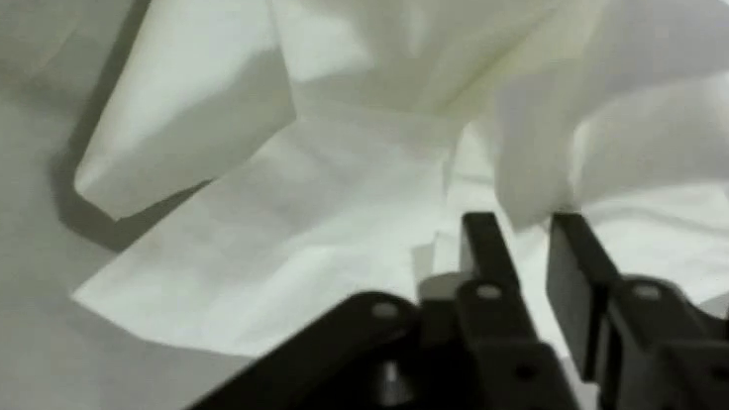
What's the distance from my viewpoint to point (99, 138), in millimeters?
229 mm
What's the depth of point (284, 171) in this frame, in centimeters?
20.3 cm
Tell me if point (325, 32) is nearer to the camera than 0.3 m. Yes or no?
Yes
